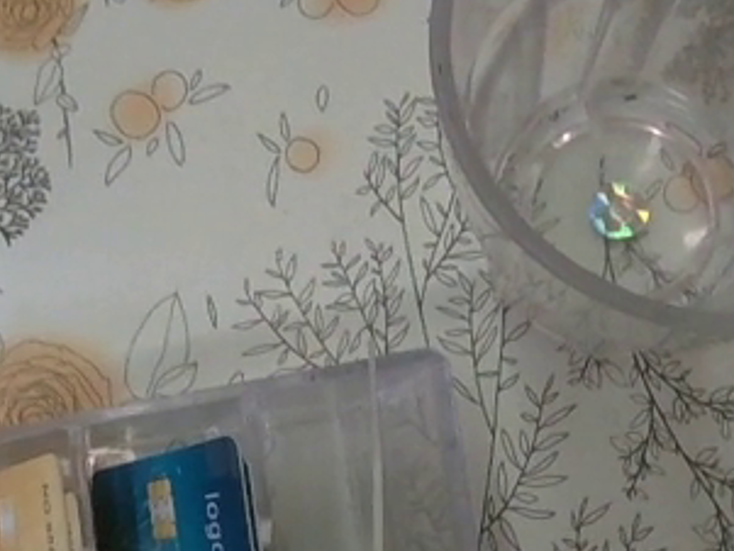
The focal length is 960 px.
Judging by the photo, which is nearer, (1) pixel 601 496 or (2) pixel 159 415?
(2) pixel 159 415

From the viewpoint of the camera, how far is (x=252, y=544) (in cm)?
15.4

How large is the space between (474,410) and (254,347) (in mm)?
52

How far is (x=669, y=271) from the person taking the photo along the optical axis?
0.709 feet

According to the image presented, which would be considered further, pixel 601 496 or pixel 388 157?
pixel 388 157

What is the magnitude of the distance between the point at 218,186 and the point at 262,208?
0.039 ft

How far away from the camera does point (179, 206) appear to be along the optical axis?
22.9 cm

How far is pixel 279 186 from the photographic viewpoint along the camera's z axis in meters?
0.228

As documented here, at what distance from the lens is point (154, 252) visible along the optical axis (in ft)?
0.744

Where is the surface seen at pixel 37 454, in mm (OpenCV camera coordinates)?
(-62, 34, 177)

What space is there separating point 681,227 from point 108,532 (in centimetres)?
14.2

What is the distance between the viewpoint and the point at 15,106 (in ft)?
0.780

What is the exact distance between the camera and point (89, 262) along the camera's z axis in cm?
22.7

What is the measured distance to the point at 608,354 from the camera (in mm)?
214

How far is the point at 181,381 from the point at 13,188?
0.209ft

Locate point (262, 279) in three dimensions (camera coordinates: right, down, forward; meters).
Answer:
(-0.024, 0.001, 0.223)

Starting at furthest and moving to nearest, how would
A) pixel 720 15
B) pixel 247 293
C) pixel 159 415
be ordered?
pixel 247 293 > pixel 720 15 > pixel 159 415

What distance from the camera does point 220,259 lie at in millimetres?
225

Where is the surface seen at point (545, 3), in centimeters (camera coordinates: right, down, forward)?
(3.3, -5.0, 18.2)

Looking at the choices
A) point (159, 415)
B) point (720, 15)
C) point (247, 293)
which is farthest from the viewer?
point (247, 293)

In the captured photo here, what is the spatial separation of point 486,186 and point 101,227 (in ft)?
0.412

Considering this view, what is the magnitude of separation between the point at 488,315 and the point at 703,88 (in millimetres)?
68
